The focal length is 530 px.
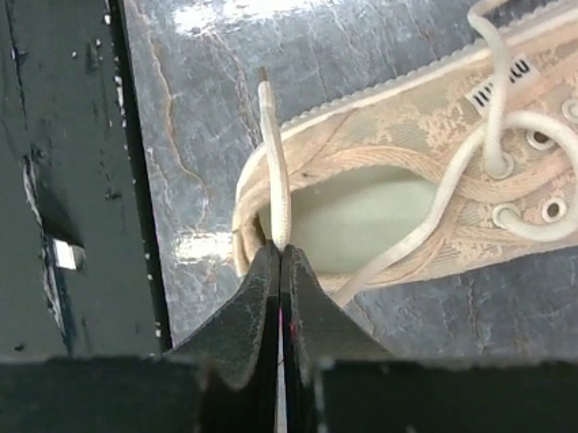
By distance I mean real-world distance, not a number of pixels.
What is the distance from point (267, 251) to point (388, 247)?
70 millimetres

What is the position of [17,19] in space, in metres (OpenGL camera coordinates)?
(-0.150, 0.108, -0.285)

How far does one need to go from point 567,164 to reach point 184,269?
0.195m

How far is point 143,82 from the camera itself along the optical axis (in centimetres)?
27.5

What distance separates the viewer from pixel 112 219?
0.295m

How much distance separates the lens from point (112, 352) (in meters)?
0.311

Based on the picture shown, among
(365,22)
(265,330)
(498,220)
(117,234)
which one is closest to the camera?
(265,330)

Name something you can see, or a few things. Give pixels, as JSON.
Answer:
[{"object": "white lace", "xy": [269, 152]}]

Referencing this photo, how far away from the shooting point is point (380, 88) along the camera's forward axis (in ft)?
0.693

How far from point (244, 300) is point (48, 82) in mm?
236

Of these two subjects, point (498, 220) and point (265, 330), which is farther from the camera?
point (498, 220)

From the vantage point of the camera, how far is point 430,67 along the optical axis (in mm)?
221

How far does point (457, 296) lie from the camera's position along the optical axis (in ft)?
0.832

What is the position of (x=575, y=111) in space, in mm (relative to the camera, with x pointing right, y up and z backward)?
(93, 34, -169)

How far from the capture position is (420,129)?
176mm

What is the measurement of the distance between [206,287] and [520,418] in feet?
0.862

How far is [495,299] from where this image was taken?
24.9cm

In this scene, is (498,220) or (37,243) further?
(37,243)
